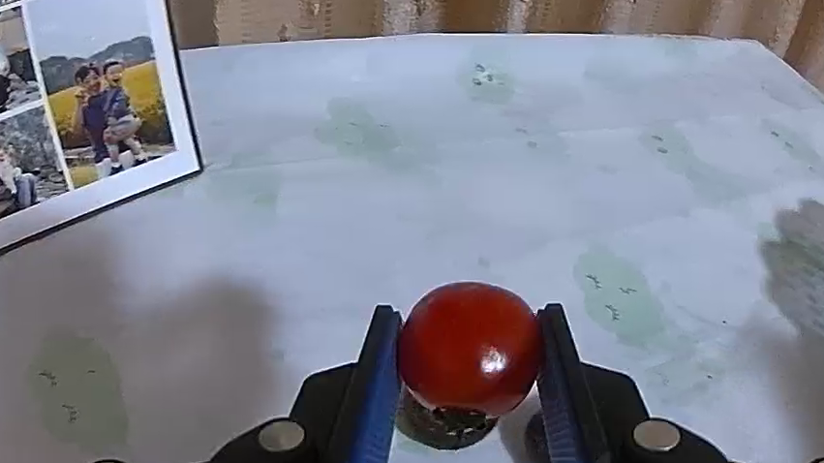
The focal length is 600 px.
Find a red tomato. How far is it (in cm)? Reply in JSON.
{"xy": [472, 346], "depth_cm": 10.6}
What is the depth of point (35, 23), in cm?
24.4
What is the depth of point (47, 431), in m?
0.193
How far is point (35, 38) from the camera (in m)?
0.246
